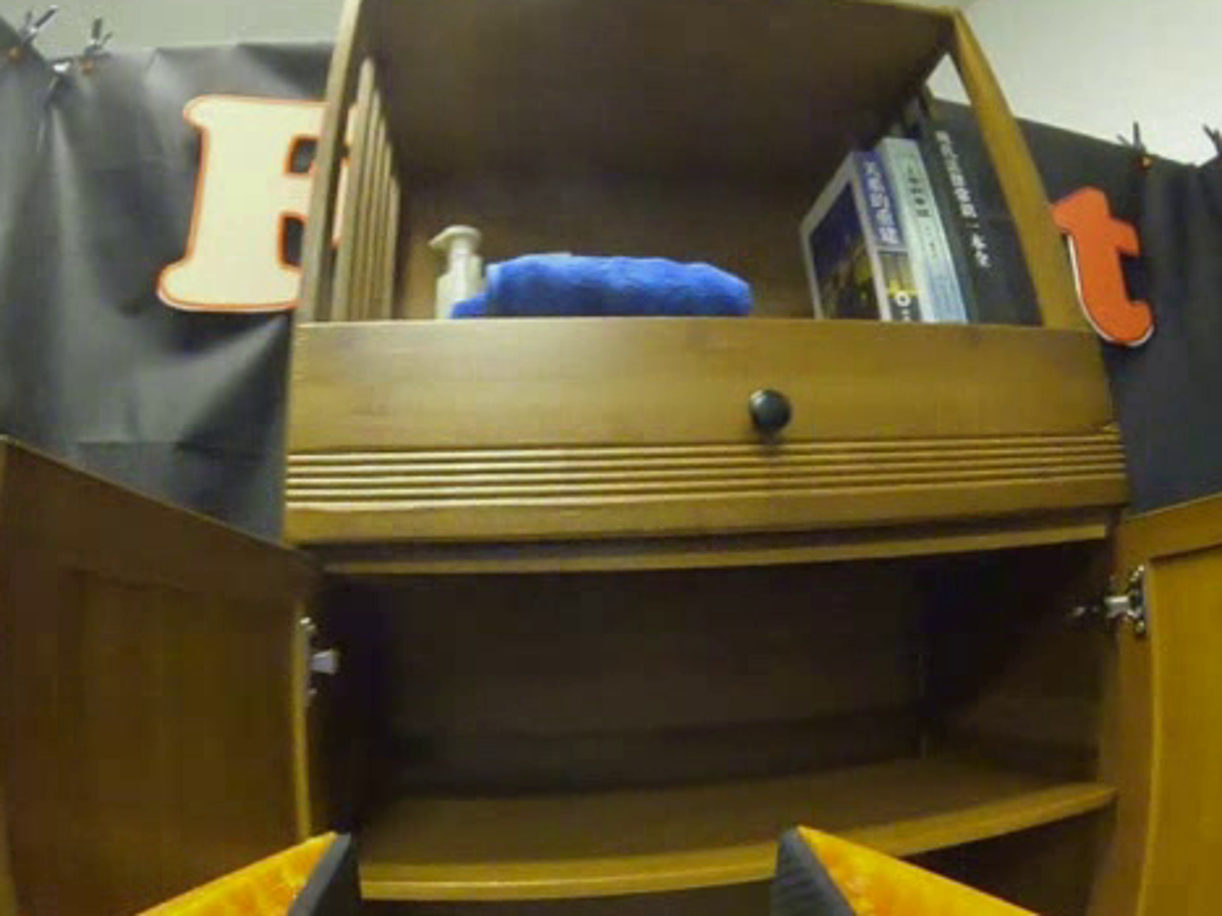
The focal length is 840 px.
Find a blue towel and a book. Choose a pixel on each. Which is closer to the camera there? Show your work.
Blue towel: pixel (542, 283), depth ~ 50.1 cm
Book: pixel (890, 147), depth ~ 66.1 cm
Depths: 50.1 < 66.1
Closer: blue towel
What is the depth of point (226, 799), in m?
0.307
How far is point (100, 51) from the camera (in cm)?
84.1
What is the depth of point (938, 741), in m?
0.695
